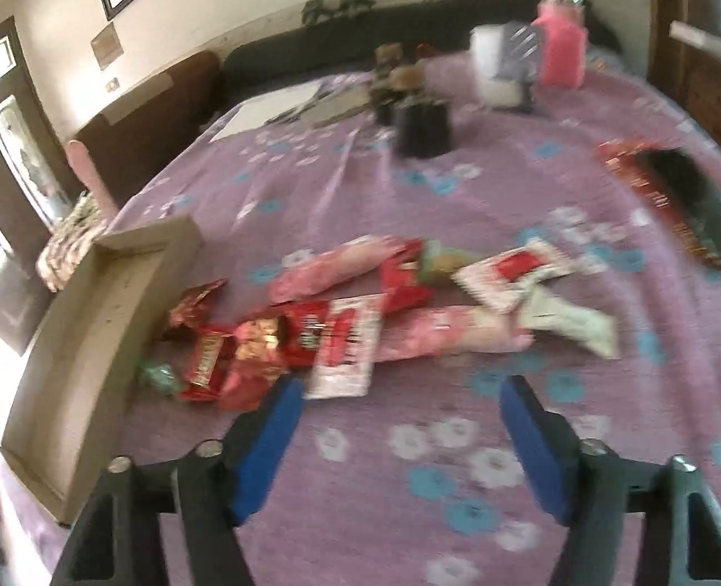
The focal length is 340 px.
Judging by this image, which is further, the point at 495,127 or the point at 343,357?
the point at 495,127

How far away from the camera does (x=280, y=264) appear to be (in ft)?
0.895

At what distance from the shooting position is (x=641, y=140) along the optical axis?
25.9cm

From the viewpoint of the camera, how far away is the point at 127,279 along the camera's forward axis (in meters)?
0.326

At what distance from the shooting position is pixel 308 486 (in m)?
0.158

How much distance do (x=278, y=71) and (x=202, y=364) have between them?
5.197 ft

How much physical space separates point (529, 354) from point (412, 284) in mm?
80

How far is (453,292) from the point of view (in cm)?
20.5

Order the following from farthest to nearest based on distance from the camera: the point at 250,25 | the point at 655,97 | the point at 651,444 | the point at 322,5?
the point at 250,25 > the point at 322,5 > the point at 655,97 > the point at 651,444

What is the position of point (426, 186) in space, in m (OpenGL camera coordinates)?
(0.057, 0.094, -0.289)

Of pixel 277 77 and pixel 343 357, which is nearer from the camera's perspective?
pixel 343 357

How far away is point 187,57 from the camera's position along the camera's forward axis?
1.516 metres

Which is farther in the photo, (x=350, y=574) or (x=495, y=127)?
(x=495, y=127)

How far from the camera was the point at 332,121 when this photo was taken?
45.4 centimetres

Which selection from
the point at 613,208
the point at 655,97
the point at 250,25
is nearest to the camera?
the point at 613,208

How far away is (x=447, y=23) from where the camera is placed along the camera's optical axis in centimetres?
105.4

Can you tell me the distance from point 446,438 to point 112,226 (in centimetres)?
55.2

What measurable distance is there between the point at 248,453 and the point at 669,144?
1.510 feet

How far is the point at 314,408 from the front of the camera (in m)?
0.187

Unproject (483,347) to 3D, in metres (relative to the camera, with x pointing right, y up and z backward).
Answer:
(0.064, -0.029, -0.170)

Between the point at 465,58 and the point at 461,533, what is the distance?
511 millimetres

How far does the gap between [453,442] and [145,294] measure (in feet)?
0.814

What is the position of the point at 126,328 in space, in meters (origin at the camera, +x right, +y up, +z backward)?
(-0.182, -0.028, -0.219)
